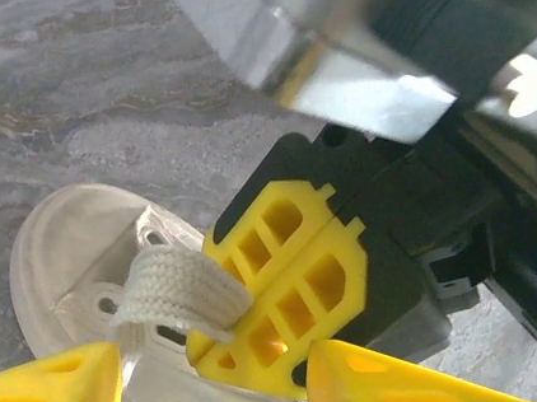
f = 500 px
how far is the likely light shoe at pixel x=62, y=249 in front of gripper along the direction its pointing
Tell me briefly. 12.8 cm along the approach axis.
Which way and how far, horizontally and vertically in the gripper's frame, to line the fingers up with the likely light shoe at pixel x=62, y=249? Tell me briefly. You'd move 7.1 cm left and 5.8 cm down.
